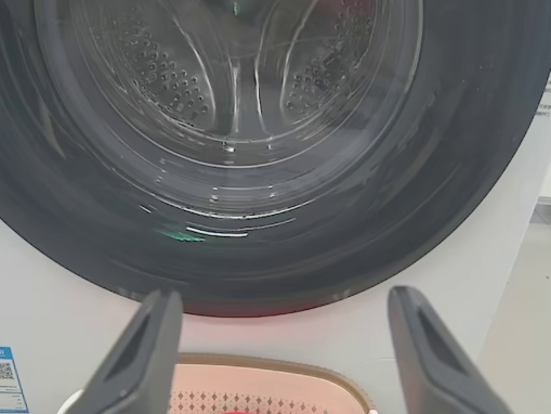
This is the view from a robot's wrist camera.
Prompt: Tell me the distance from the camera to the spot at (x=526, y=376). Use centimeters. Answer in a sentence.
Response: That's 72.6 centimeters.

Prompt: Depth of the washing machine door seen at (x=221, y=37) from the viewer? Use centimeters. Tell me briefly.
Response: Approximately 38.0 centimeters.

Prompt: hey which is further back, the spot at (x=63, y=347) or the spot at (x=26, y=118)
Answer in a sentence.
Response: The spot at (x=63, y=347) sits farther back.

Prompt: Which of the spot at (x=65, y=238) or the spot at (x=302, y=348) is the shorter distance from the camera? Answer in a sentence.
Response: It's the spot at (x=65, y=238).

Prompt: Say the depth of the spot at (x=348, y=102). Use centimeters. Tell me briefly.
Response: Close to 38.6 centimeters.

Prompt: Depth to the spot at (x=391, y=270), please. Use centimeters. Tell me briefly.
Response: 41.1 centimeters, roughly.

